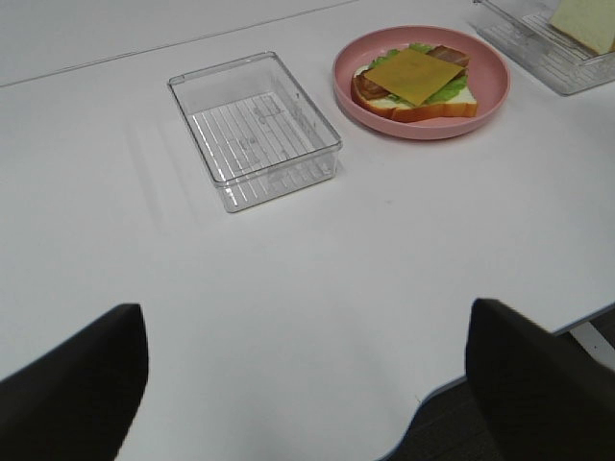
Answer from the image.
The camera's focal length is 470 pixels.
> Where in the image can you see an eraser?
no eraser in view
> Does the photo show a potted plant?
no
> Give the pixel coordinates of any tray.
(254, 130)
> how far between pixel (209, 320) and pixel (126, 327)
11.7 in
